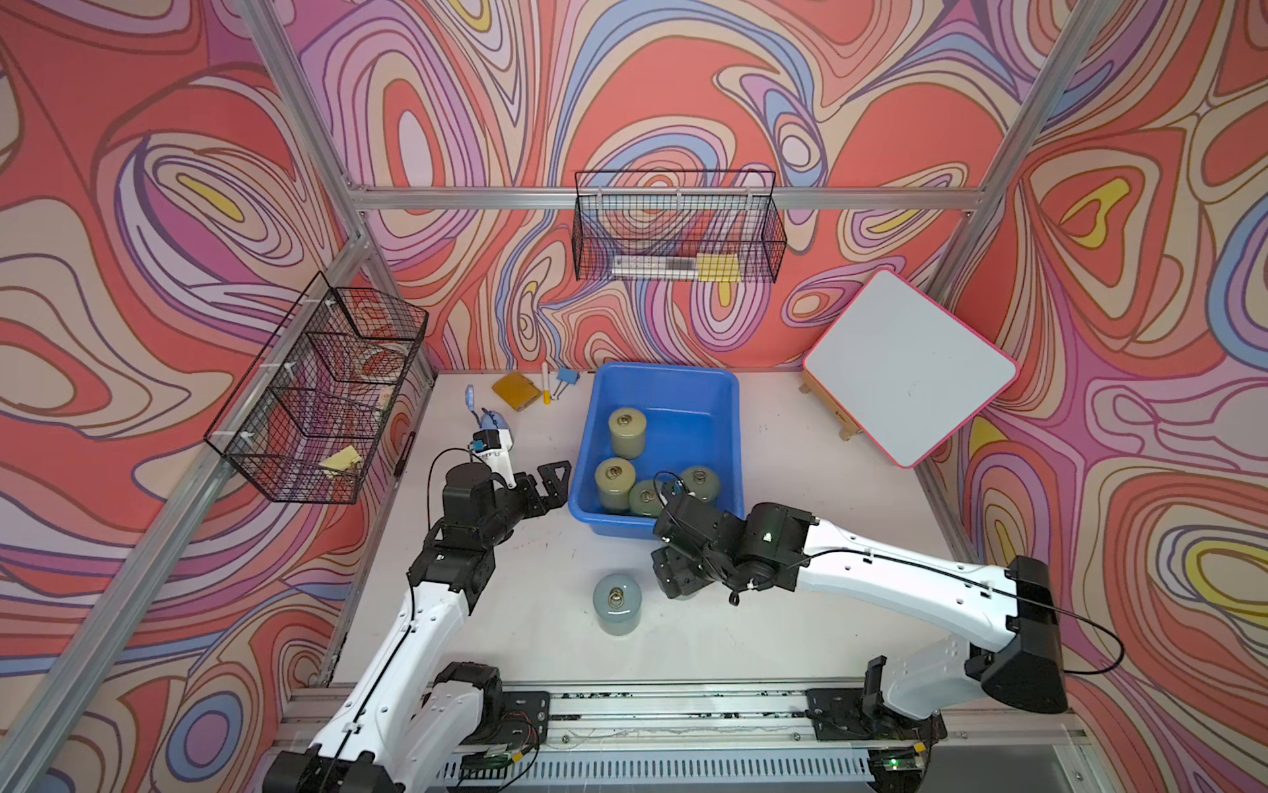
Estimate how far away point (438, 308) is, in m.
1.12
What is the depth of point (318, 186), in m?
0.85
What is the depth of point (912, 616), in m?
0.45
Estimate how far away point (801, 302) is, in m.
1.12
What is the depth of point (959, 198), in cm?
91.4
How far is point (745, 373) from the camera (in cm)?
120.2
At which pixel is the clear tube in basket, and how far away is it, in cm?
(657, 267), 83.6 cm
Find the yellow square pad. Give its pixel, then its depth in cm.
(516, 389), 118.0 cm
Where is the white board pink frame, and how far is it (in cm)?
(909, 382), 97.8 cm
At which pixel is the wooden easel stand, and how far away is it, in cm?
(811, 382), 113.2 cm
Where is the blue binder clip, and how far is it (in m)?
(565, 377), 1.209 m
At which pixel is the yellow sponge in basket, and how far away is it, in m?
(349, 456), 0.727 m
